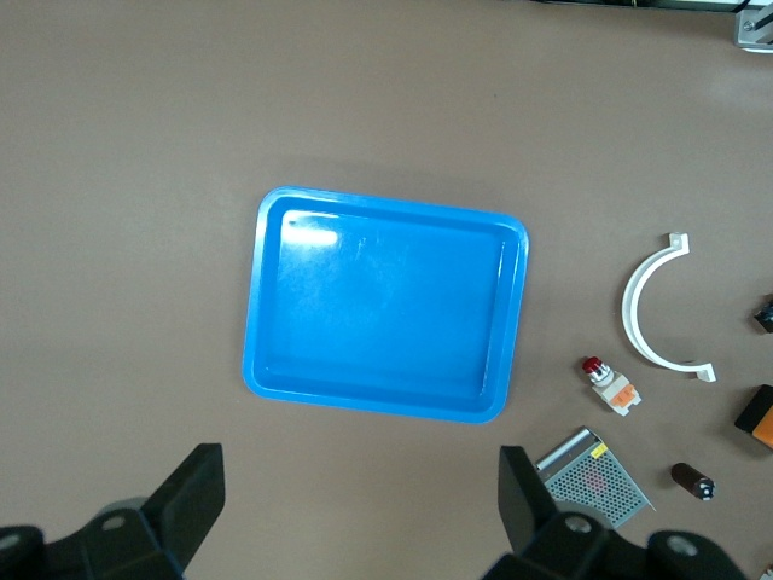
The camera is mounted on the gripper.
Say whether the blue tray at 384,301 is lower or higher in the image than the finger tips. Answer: higher
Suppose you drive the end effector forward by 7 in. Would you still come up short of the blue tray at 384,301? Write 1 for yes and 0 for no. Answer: 1
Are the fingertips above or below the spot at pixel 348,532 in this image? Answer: above
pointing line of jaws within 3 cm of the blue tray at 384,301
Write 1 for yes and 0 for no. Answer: 1
